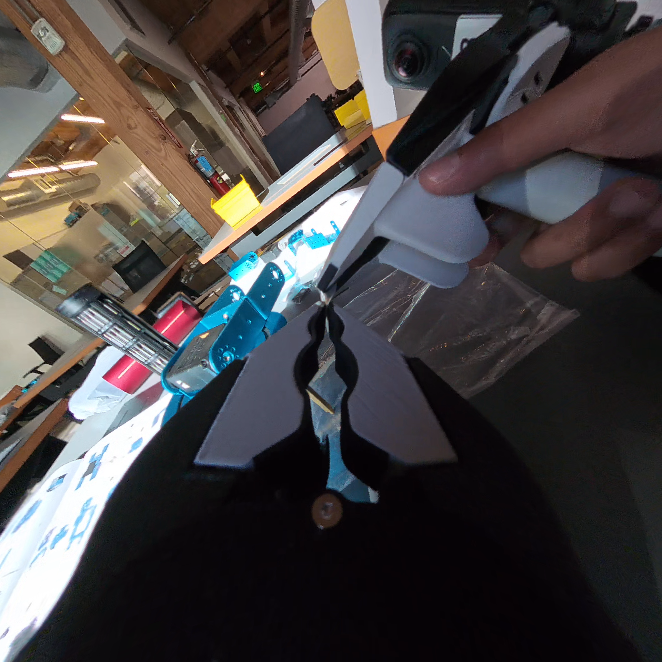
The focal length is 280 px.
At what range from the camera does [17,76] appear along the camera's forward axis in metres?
2.495

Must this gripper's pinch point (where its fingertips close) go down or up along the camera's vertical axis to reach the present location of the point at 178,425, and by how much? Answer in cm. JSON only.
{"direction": "down", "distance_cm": 3.9}

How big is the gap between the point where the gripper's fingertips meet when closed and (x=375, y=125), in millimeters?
489

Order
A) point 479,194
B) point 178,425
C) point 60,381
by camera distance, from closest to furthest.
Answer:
point 178,425, point 479,194, point 60,381

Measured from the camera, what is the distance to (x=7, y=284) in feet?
12.992

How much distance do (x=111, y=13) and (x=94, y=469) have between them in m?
4.561

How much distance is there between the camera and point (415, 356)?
212 millimetres

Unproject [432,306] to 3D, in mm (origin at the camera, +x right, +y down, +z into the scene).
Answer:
(87, -21, 238)

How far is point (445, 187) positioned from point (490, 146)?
0.065 feet

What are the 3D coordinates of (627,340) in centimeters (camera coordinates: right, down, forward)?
(15.2, 0.5, 14.2)

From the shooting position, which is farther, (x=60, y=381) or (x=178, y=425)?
(x=60, y=381)

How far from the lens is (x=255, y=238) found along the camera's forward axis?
1.340 m

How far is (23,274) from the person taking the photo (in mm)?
3970

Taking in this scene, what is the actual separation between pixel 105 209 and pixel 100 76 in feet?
7.903

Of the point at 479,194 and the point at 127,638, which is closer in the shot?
the point at 127,638

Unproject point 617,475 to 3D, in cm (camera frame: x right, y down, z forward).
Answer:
(11.7, 5.9, 11.3)

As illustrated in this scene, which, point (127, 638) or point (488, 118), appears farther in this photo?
point (488, 118)

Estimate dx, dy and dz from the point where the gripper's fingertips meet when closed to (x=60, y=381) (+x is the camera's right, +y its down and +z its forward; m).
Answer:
(-1.762, 0.344, 1.657)

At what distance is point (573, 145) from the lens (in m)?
0.106

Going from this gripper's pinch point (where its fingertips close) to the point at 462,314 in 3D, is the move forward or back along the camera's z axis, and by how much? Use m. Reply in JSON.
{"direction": "forward", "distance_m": 0.061}

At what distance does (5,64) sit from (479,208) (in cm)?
410.8

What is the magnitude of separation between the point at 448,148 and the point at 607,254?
8.3 cm

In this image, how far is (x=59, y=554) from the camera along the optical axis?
11.69 inches

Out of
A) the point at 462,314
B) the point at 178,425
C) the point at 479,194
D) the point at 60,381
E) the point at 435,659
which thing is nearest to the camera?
the point at 435,659

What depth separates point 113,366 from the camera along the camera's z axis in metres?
0.520

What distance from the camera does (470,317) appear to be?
20.8 cm
